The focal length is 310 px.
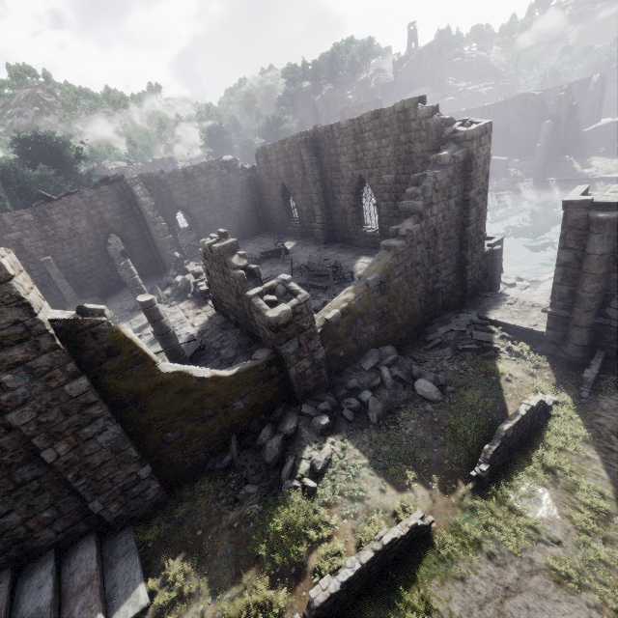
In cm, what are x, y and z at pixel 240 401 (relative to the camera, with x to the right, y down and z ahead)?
(-200, 270, 906)

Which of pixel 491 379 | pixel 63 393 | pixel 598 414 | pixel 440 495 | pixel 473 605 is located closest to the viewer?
pixel 473 605

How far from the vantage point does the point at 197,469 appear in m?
8.84

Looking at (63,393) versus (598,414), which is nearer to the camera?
(63,393)

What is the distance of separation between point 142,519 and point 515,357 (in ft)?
42.7

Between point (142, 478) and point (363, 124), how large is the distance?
16723 mm

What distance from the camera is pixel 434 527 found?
21.9ft

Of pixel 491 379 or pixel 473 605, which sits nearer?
pixel 473 605

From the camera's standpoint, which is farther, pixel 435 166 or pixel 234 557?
pixel 435 166

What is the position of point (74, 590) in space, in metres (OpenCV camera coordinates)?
(-4.93, 5.92, 6.50)

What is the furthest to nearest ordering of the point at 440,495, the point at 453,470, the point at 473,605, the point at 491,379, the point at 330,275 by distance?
the point at 330,275
the point at 491,379
the point at 453,470
the point at 440,495
the point at 473,605

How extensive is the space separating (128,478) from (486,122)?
53.1 ft

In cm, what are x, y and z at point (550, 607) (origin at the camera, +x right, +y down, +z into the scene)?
(405, 500, 517)

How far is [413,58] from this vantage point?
7194 cm

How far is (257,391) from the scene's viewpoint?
9.21 m

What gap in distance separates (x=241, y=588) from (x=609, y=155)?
168ft

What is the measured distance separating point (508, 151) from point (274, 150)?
1578 inches

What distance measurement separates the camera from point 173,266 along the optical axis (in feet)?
69.6

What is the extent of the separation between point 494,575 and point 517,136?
5375 cm

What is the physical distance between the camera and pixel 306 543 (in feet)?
22.4

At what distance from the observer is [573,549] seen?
5.82 m

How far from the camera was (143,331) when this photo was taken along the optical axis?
1550cm

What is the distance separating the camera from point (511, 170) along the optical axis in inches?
1470
